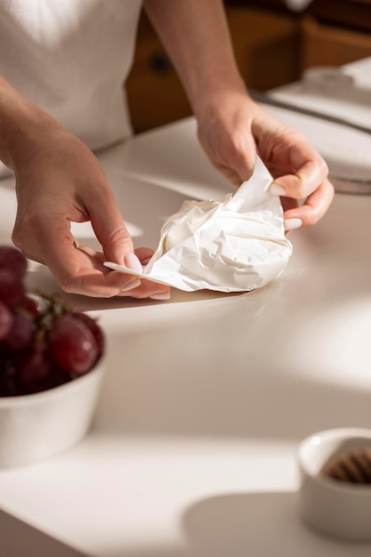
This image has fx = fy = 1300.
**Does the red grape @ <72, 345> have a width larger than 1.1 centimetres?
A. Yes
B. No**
A.

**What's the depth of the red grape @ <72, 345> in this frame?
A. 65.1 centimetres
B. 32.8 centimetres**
A.

